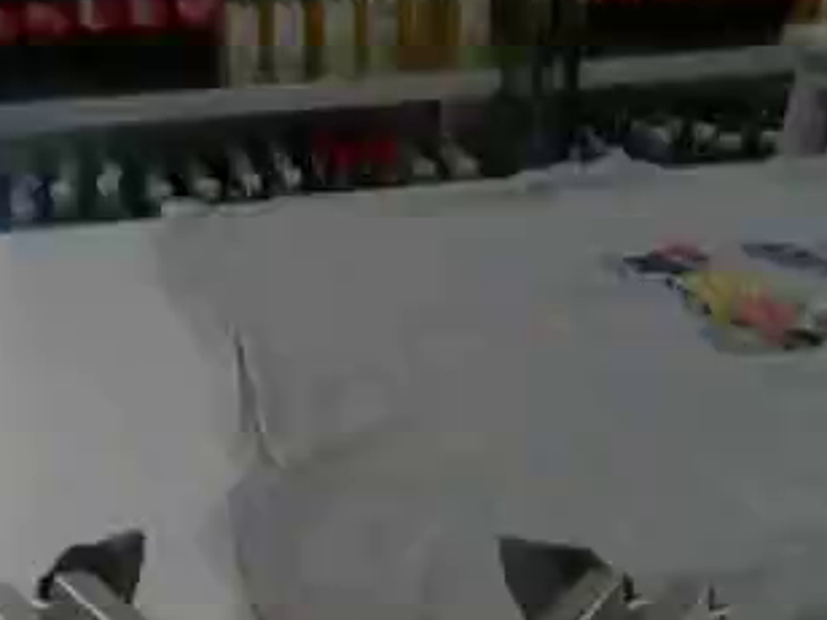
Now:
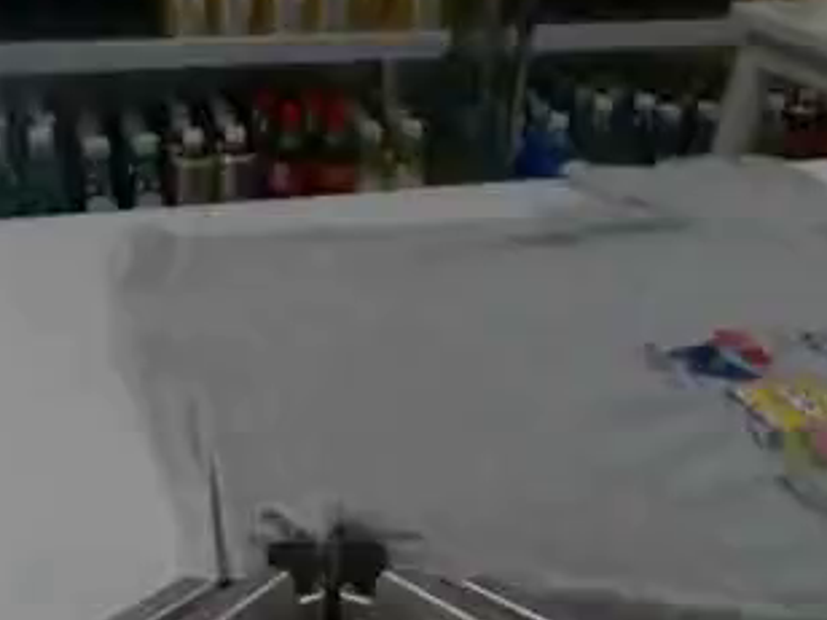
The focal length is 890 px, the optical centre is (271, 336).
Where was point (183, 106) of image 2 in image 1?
[243, 152]
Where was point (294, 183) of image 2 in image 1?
hidden
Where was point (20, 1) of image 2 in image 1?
[89, 60]
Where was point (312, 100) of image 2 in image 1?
[367, 142]
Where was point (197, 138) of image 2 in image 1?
[255, 181]
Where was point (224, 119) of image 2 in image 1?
[281, 163]
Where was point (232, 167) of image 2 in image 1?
hidden
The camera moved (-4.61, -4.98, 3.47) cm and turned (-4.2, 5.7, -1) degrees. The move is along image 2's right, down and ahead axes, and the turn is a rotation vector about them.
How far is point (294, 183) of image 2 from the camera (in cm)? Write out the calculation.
Match in image 1: hidden, so can't triangulate
Depth by eye ≈ 141.2 cm
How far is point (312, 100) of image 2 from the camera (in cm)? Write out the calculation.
Match in image 1: (367, 142)
Lens distortion: small
Without the rotation = (367, 142) rotated by (4.2, -5.7, 1) degrees = (283, 75)
Shift in x = 283 - 312 = -29 px
Pixels from centre = 283 - 271 = 12 px
Depth = (focal length * move right - pixels from centre * move ahead) / shift = (890 * (-4.61) - 12 * 3.47) / (-29) = (-4102.9 - 41.64) / (-29) = -4144.54 / (-29) = 142.9 cm
